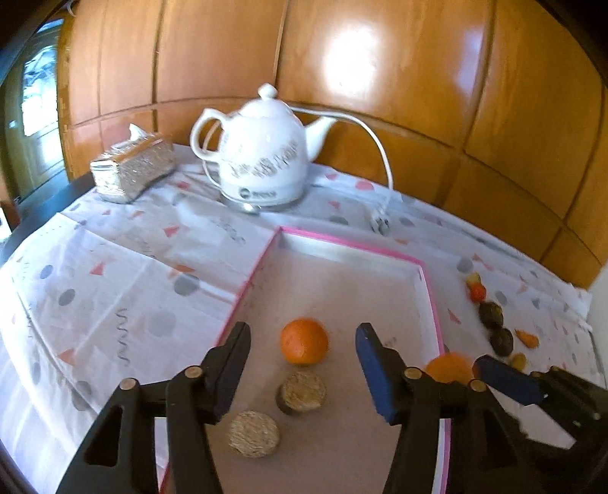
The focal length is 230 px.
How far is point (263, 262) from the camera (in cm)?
23.7
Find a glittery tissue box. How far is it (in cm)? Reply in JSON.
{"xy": [133, 171], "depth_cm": 32.7}
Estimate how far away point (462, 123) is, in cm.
30.2
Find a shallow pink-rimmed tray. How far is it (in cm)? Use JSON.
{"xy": [342, 242], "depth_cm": 27.5}
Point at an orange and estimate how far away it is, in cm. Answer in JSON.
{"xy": [304, 341], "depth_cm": 15.9}
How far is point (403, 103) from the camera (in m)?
0.323
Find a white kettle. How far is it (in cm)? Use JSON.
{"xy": [266, 155], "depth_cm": 29.4}
